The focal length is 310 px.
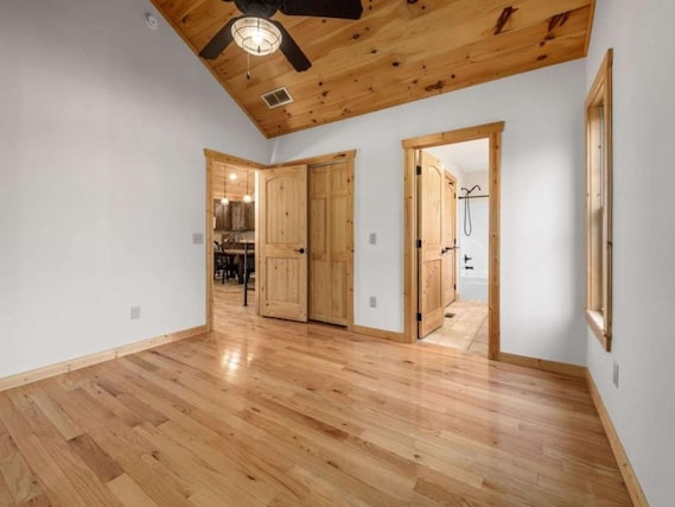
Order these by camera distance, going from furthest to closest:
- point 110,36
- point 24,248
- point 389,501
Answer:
point 110,36
point 24,248
point 389,501

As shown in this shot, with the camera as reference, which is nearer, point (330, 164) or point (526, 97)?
point (526, 97)

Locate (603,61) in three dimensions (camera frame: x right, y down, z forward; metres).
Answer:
(1.64, -1.19, 1.93)

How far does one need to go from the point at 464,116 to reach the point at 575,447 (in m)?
2.68

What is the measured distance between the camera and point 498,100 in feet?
9.18

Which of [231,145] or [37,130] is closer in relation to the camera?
[37,130]

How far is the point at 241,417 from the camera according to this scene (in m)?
1.90

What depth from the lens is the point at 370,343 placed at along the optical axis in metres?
3.29

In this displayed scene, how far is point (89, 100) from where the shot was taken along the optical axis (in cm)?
268

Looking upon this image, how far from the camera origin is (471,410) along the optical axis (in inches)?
79.0

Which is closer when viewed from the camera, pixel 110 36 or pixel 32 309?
pixel 32 309

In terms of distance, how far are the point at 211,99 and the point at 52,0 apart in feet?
4.76

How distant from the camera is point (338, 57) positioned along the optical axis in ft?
9.86

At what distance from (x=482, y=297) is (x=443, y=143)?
3.68m

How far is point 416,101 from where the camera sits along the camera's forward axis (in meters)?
3.23

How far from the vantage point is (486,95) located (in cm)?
285

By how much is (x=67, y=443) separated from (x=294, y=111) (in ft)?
12.0

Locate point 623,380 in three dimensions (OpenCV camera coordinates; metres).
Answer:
(1.42, 0.63, 1.55)

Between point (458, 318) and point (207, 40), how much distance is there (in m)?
4.59

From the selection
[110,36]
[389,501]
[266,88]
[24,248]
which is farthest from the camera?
[266,88]

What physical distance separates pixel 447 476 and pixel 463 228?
6.02 m

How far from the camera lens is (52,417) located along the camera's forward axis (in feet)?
6.23

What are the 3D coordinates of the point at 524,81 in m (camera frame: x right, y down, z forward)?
(1.61, -1.48, 2.67)
